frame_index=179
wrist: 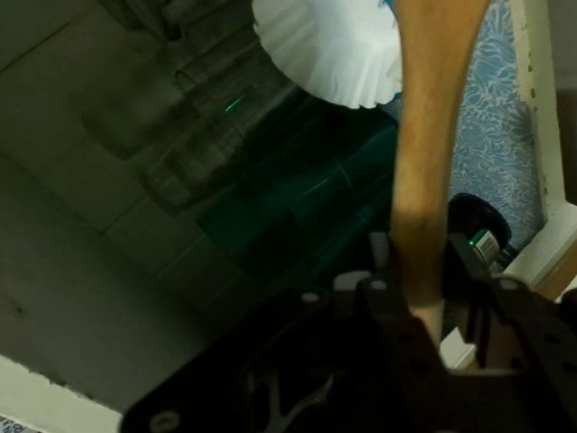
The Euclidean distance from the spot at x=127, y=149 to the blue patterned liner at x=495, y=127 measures 0.31 meters.
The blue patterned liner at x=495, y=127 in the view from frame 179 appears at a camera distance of 0.34 meters.
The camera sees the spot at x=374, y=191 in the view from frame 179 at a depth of 0.45 meters.
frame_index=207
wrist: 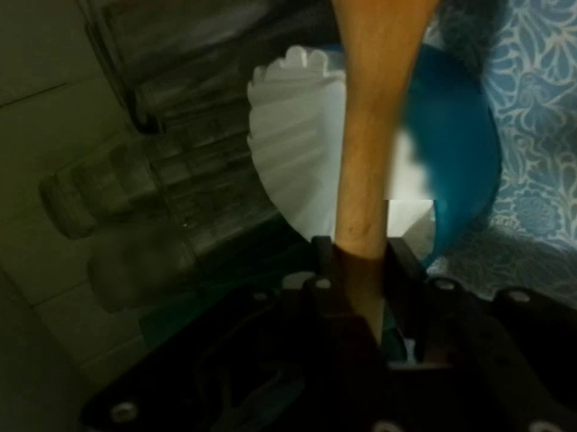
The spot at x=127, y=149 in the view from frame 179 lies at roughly 0.43 meters from the camera.
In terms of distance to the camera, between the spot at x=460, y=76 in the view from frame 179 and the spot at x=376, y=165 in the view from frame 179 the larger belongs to the spot at x=376, y=165 in the view from frame 179.
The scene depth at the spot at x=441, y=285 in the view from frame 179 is 0.16 meters.
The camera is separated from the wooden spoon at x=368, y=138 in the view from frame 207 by 0.14 meters.
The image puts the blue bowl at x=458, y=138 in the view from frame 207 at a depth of 0.18 meters.
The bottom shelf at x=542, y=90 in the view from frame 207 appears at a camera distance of 0.17 meters.
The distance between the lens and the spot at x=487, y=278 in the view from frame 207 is 0.25 meters.
